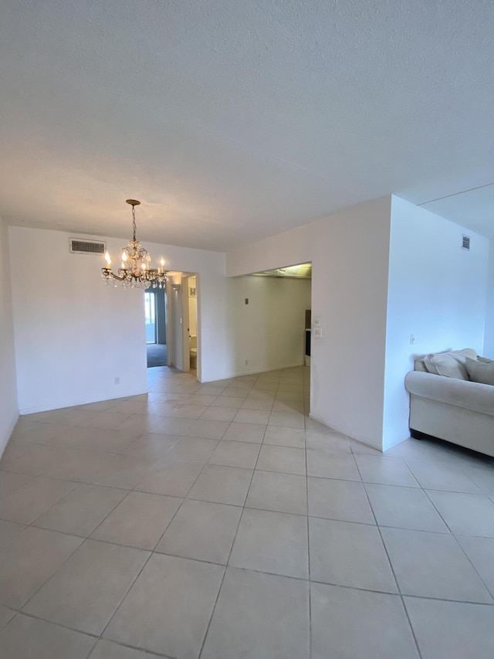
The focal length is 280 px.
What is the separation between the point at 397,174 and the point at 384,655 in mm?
2842

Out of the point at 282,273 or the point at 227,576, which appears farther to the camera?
the point at 282,273

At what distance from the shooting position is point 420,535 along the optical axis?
5.75ft

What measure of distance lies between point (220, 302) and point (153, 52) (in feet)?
14.4

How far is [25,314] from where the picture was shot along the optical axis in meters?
3.76

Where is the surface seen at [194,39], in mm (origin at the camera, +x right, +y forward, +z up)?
(-206, 1088, 1128)

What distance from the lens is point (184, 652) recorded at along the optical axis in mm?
1157

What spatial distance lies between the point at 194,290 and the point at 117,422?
355 centimetres

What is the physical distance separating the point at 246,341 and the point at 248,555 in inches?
177

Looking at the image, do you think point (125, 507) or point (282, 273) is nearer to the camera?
point (125, 507)

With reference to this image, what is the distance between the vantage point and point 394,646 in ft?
3.84

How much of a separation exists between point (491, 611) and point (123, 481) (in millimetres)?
2389

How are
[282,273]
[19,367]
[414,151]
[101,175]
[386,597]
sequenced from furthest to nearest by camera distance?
1. [282,273]
2. [19,367]
3. [101,175]
4. [414,151]
5. [386,597]

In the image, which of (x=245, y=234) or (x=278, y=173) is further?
(x=245, y=234)

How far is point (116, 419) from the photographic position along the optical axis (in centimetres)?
364

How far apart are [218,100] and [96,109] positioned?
0.65m

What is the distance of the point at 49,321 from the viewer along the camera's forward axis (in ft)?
12.8

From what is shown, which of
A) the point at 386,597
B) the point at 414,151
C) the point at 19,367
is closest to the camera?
the point at 386,597

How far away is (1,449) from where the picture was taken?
8.93 ft

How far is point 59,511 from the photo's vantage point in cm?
197

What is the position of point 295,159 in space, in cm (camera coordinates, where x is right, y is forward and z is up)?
(34, 198, 120)

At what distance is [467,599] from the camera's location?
1.36m

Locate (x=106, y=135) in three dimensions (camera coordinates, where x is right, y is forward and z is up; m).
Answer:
(-0.86, 1.70, 1.18)
